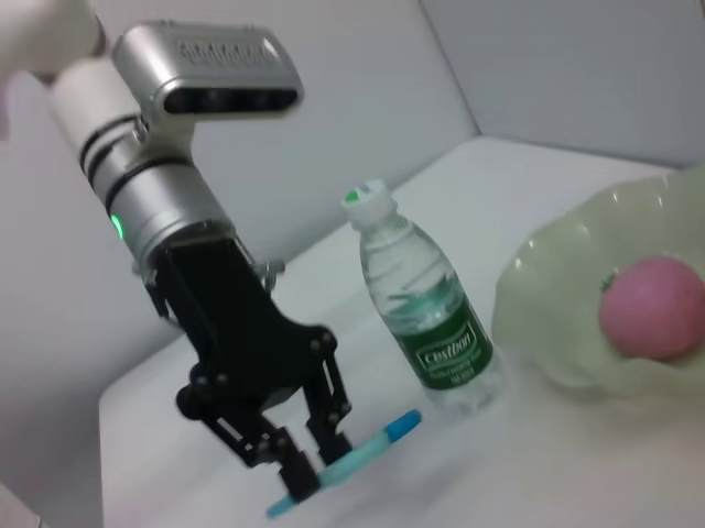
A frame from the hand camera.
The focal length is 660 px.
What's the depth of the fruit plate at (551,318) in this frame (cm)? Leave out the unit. 48.8
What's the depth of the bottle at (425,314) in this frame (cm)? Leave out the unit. 43.5
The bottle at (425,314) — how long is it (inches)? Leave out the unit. 7.1
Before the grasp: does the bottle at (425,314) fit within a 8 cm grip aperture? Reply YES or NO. YES.
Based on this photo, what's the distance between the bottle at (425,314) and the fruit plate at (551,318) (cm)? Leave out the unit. 11.0
